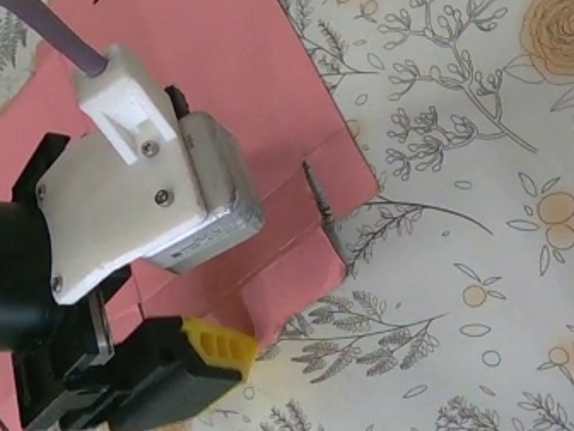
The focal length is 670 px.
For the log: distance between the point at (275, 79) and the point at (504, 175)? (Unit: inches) About 4.9 inches
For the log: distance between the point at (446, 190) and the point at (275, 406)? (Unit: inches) About 4.8 inches
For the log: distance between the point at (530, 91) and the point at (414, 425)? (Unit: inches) About 5.1 inches
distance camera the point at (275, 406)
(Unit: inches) About 11.8 inches
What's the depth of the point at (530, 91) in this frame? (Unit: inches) About 9.7 inches
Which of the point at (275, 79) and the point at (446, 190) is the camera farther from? The point at (275, 79)
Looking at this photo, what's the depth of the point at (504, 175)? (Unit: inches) About 9.8 inches
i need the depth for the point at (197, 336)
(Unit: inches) About 10.3 inches
